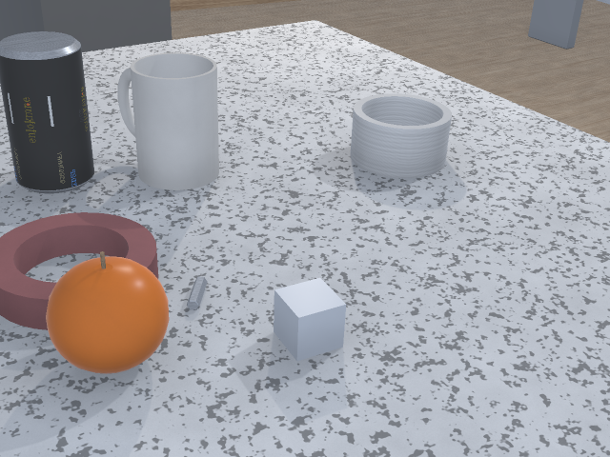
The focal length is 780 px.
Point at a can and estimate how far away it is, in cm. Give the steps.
Pixel: (47, 110)
Endpoints: (37, 31), (54, 192)
Size in the image = sqrt((54 - 37)^2 + (192 - 31)^2) = 162 px
Physical size: about 13.2 cm
Distance = focal length * physical size / size in the image = 780 * 13.2 / 162 = 63.6 cm
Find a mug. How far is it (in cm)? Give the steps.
Pixel: (172, 119)
Endpoints: (166, 53), (170, 189)
Size in the image = sqrt((170 - 166)^2 + (189 - 53)^2) = 136 px
Physical size: about 12.1 cm
Distance = focal length * physical size / size in the image = 780 * 12.1 / 136 = 69.4 cm
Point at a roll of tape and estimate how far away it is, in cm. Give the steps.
Pixel: (396, 141)
Endpoints: (352, 132), (447, 139)
Size in the image = sqrt((447 - 352)^2 + (139 - 132)^2) = 95 px
Physical size: about 8.7 cm
Distance = focal length * physical size / size in the image = 780 * 8.7 / 95 = 71.4 cm
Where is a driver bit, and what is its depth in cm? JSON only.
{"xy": [196, 293], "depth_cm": 52.6}
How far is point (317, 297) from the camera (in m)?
0.483
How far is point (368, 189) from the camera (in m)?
0.689
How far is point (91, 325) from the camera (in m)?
0.426
